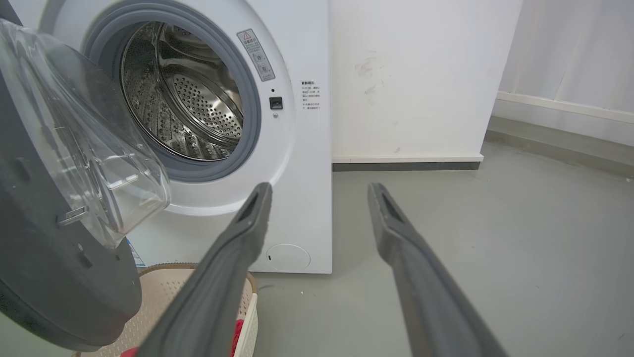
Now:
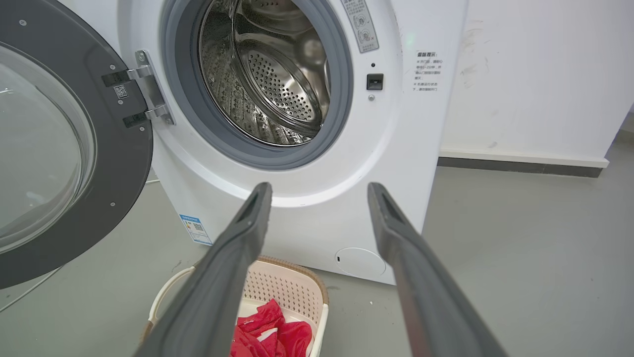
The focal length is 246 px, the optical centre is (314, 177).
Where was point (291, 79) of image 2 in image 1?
[218, 100]
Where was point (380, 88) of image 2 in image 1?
[281, 107]
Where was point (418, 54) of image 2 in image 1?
[302, 83]
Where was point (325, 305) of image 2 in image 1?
[254, 294]
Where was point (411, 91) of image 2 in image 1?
[302, 110]
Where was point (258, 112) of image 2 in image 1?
[187, 131]
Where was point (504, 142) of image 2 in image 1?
[406, 147]
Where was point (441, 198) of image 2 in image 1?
[360, 197]
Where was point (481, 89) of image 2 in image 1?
[382, 105]
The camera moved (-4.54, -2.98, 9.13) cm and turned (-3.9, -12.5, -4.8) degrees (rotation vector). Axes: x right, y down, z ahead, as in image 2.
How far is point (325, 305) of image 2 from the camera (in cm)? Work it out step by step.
In image 1: (254, 294)
Lens distortion: small
Without the rotation = (254, 294) rotated by (3.9, 12.5, 4.8) degrees = (301, 268)
Disparity in y = 268 - 305 = -37 px
Pixels from centre = 268 - 177 = 91 px
Depth = (focal length × move down - pixels from centre × move ahead) / disparity = (246 × (-2.98) - 91 × 9.13) / (-37) = (-733.08 - 830.83) / (-37) = -1563.91 / (-37) = 42.3 cm
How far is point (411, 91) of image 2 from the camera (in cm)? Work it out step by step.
In image 1: (302, 110)
Lens distortion: small
Without the rotation = (302, 110) rotated by (3.9, 12.5, 4.8) degrees = (363, 92)
Disparity in x = 363 - 411 = -48 px
Pixels from centre = 363 - 314 = 49 px
Depth = (focal length × move right - pixels from centre × move ahead) / disparity = (246 × (-4.54) - 49 × 9.13) / (-48) = (-1116.84 - 447.37) / (-48) = -1564.21 / (-48) = 32.6 cm
